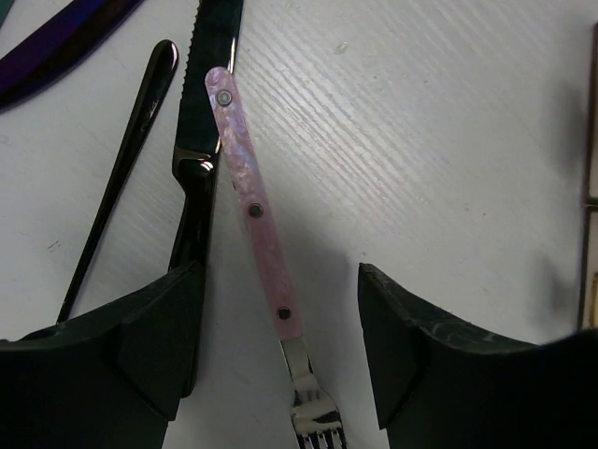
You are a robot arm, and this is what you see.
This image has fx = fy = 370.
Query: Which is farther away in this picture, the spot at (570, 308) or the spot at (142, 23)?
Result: The spot at (570, 308).
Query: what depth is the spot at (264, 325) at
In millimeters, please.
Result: 172 mm.
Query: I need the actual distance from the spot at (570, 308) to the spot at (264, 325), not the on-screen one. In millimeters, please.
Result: 149 mm.
